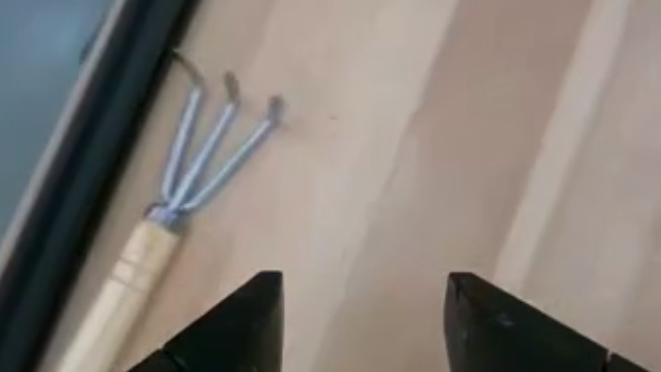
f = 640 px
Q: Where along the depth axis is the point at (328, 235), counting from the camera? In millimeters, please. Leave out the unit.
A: 237
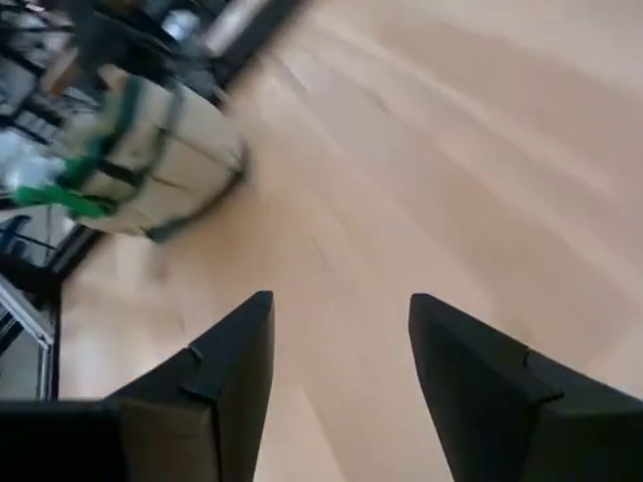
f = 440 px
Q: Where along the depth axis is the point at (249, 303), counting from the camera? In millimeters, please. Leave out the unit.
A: 99
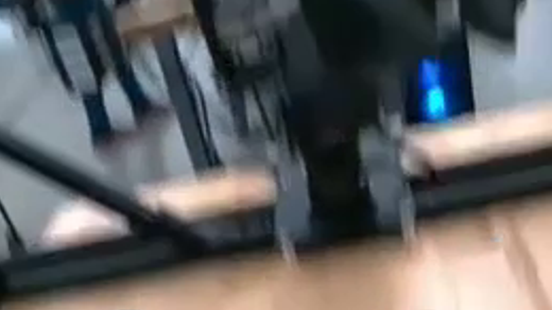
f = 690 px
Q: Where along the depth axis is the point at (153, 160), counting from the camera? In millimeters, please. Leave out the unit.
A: 2727
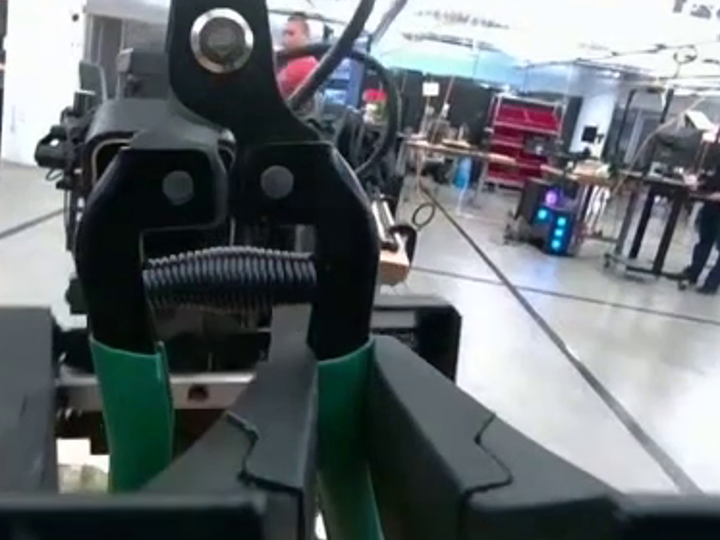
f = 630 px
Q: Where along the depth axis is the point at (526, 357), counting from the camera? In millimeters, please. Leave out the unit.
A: 3690
